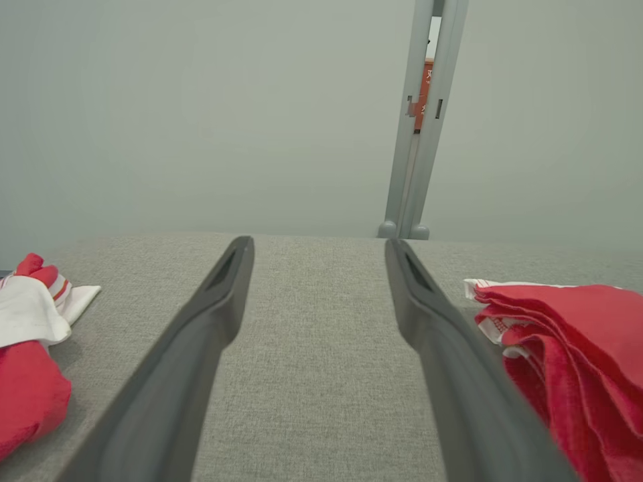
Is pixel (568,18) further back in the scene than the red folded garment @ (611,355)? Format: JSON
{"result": true}
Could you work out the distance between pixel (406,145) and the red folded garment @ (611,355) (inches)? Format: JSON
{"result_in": 21.2}
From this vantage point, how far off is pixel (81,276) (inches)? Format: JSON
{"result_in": 12.7}
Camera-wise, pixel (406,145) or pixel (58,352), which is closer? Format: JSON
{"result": "pixel (58,352)"}
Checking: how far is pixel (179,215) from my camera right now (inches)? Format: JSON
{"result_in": 27.8}
